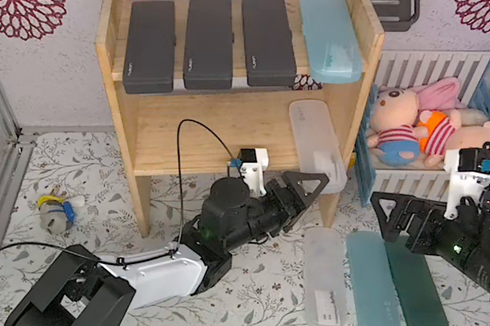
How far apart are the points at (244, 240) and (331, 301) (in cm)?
27.1
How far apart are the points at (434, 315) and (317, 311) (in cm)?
21.6
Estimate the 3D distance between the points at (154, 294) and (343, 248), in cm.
53.1
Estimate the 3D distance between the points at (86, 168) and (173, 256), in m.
0.60
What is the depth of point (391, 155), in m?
1.06
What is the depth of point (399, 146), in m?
1.06
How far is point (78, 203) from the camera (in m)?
1.09
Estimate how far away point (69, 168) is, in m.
1.17
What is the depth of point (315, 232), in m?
1.05
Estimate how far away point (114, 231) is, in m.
1.05
